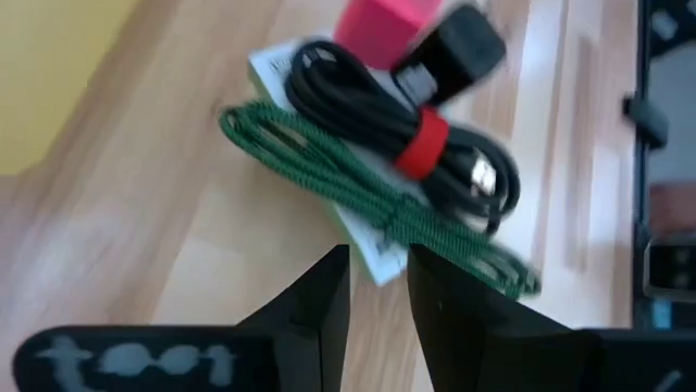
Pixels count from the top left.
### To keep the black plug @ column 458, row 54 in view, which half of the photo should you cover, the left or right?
left

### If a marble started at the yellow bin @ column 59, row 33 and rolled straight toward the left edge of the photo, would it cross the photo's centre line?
no

